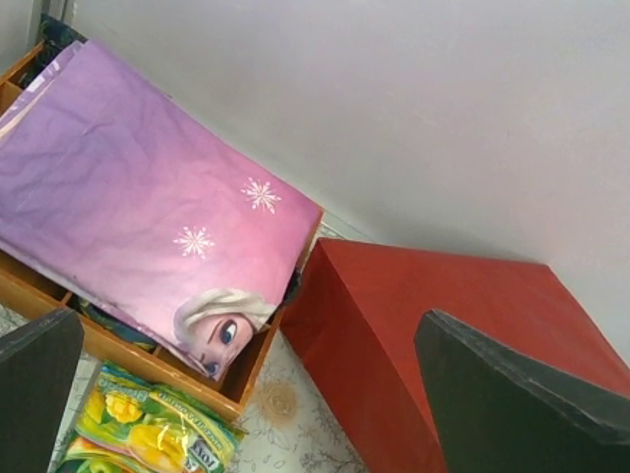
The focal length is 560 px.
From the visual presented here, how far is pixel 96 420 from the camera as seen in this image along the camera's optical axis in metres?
0.42

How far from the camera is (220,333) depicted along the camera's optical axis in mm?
455

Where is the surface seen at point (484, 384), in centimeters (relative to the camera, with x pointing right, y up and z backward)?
(3.2, -2.8, -10.9)

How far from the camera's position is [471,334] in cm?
12.4

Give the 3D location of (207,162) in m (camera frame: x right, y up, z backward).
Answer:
(-0.101, 0.068, -0.518)

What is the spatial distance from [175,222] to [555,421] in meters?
0.42

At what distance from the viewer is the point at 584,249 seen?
654mm

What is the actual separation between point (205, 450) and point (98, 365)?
0.12m

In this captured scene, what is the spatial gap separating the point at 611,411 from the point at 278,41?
536mm

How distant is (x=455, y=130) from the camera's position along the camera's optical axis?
0.59 metres

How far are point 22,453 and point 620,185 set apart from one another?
1.992ft

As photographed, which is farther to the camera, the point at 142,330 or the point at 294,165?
the point at 294,165

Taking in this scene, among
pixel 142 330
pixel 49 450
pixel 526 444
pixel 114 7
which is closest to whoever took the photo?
pixel 526 444

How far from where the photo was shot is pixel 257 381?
53.6cm

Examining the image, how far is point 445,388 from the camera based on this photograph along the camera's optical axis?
0.13 metres

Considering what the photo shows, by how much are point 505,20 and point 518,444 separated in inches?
18.82

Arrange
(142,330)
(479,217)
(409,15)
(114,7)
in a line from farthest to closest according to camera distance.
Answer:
(479,217), (114,7), (409,15), (142,330)

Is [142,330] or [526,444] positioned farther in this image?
[142,330]

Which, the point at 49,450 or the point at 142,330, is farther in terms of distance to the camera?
the point at 142,330

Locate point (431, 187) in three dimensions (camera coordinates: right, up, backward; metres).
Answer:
(0.128, 0.055, -0.646)

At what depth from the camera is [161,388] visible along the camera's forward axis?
459 millimetres

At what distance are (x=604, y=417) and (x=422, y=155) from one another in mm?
554

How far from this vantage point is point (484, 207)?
25.48 inches
